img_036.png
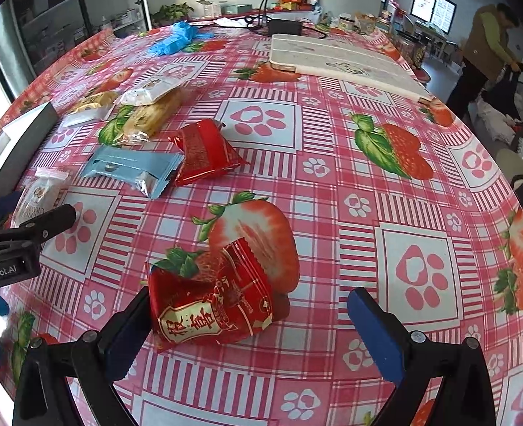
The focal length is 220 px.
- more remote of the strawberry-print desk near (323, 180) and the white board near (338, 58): The white board.
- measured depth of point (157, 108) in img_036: 172 millimetres.
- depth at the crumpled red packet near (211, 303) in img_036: 82 millimetres.
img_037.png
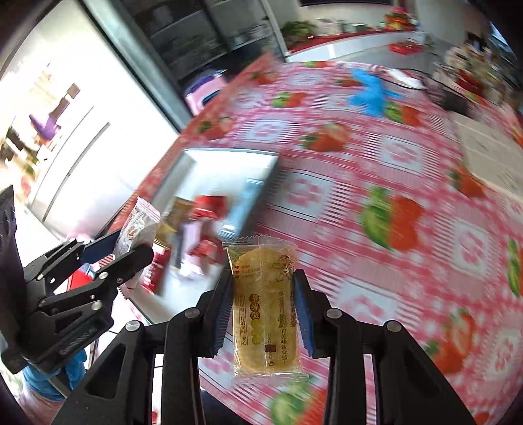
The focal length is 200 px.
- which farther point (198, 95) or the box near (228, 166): Point (198, 95).
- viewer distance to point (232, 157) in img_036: 135 millimetres.
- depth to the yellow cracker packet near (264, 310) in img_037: 106 millimetres.
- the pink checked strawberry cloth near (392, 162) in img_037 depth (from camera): 243 millimetres.
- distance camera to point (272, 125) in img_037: 368 millimetres.
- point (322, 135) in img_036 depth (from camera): 176 millimetres.
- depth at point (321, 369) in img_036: 90 millimetres.
